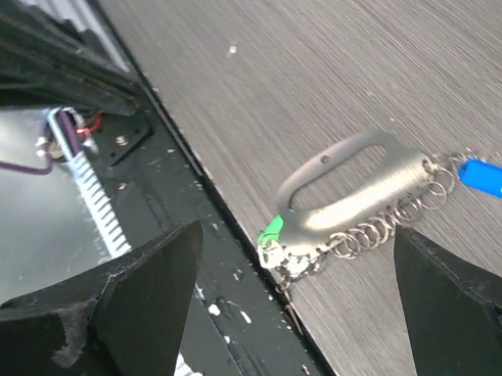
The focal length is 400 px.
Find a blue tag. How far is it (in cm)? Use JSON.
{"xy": [482, 176], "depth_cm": 31.7}
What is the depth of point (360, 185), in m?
0.352
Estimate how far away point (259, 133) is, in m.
0.400
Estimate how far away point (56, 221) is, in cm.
46.4
